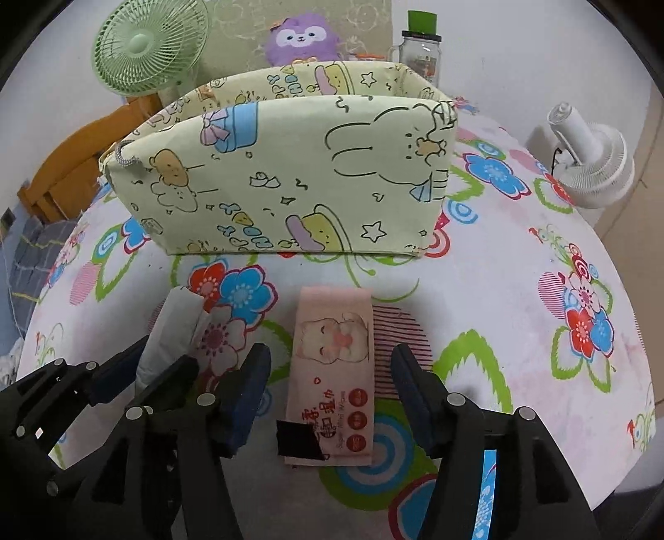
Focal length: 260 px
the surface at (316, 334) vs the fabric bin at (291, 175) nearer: the fabric bin at (291, 175)
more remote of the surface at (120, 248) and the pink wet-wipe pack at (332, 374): the surface at (120, 248)
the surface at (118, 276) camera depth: 6.8 inches
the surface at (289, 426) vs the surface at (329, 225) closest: the surface at (289, 426)
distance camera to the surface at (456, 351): 4.8 inches
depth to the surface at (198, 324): 4.9 inches
